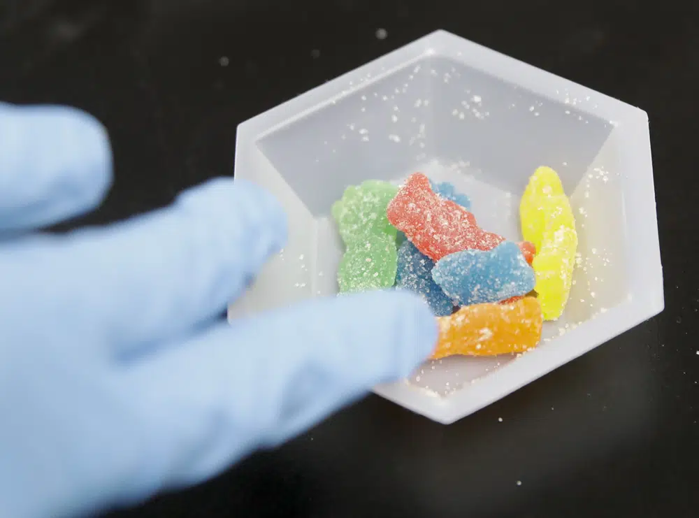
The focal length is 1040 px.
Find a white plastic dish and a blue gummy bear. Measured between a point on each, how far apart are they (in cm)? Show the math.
White plastic dish: pixel (491, 167), depth ≈ 20.6 cm
Blue gummy bear: pixel (484, 275), depth ≈ 17.6 cm
Difference across the image ≈ 2.2 cm
Depth difference = 20.6 - 17.6 = 3.0 cm
Straight-line distance = √(difference across the image² + depth difference²) = √(2.2² + 3.0²) = 3.7 cm
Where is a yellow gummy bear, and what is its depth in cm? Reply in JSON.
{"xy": [550, 238], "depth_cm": 18.6}
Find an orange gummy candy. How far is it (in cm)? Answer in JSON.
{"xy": [491, 330], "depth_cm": 17.4}
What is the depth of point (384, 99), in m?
0.198
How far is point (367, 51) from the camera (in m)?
0.233
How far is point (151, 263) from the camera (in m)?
0.136
